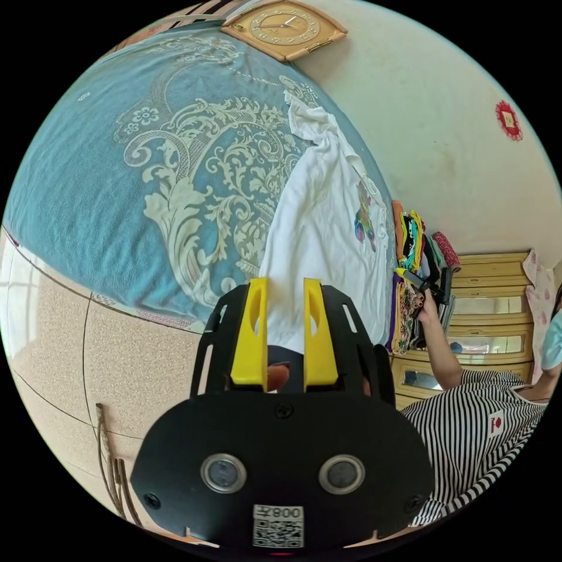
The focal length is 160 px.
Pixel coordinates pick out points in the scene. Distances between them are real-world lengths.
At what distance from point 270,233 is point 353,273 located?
1.000 feet

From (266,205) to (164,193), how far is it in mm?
151

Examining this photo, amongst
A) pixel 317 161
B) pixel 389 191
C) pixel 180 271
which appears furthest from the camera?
pixel 389 191

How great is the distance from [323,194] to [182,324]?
751 millimetres

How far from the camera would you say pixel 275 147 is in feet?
0.852

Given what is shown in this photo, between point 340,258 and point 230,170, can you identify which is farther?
point 340,258

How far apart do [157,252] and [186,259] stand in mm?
33

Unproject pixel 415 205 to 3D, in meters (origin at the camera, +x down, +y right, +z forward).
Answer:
(-0.698, 1.146, 1.037)

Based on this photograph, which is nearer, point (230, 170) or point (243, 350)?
point (243, 350)

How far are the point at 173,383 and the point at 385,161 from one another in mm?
1789

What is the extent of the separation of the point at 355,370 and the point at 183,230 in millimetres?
200

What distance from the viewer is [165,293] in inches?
6.06

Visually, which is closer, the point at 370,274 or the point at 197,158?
the point at 197,158

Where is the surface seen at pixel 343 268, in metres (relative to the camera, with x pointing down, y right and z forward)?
(-0.045, 0.155, 0.404)

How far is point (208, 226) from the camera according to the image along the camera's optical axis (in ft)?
0.589

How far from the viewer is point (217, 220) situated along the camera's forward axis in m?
0.187

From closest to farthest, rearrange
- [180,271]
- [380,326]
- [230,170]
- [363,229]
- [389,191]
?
[180,271]
[230,170]
[363,229]
[380,326]
[389,191]

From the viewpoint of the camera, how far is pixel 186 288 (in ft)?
0.537

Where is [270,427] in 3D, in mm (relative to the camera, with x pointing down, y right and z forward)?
(46, -4, 42)

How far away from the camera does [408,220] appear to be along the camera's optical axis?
35.49 inches

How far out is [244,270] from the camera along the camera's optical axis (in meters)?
0.209

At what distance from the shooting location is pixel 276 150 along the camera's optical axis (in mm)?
260

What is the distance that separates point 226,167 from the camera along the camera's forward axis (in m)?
0.193
